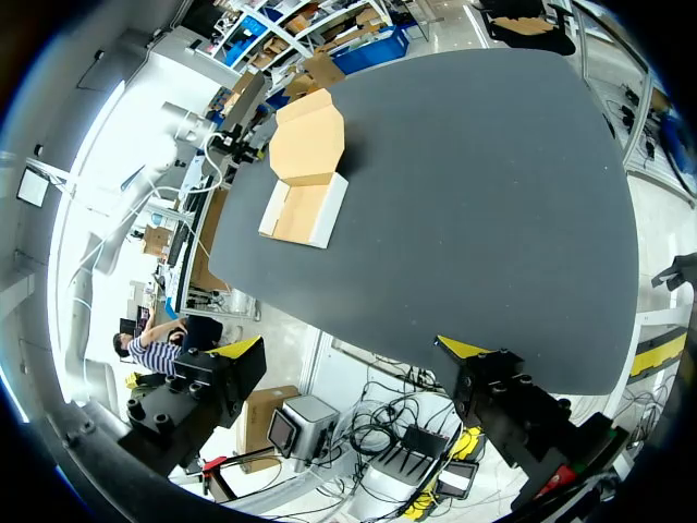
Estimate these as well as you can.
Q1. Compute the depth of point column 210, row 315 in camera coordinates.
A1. 1.379 m

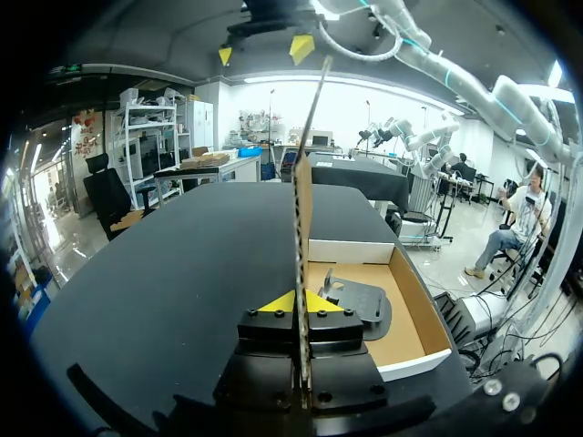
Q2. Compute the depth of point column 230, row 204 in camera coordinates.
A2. 0.546 m

